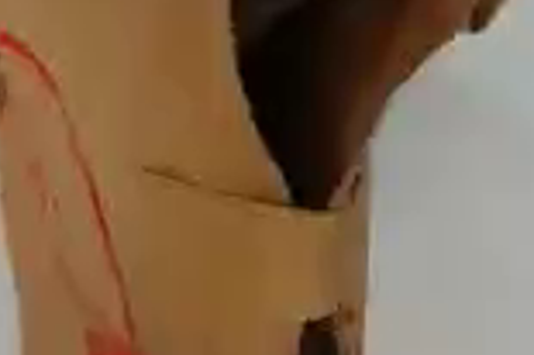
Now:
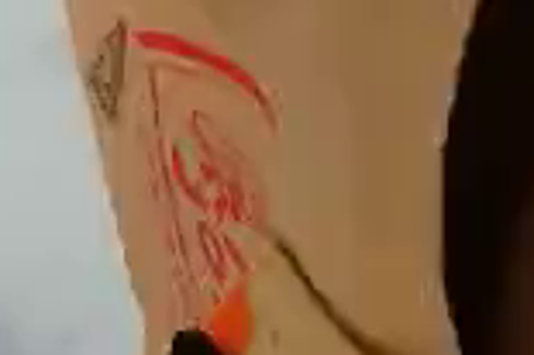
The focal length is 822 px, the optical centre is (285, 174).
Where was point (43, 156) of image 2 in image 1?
out of view
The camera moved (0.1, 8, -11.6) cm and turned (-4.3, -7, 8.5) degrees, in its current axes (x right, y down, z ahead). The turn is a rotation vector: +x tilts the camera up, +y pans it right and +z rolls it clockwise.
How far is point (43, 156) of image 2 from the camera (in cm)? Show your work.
Same point in image 1: out of view, so can't triangulate
Depth ~ 62.9 cm
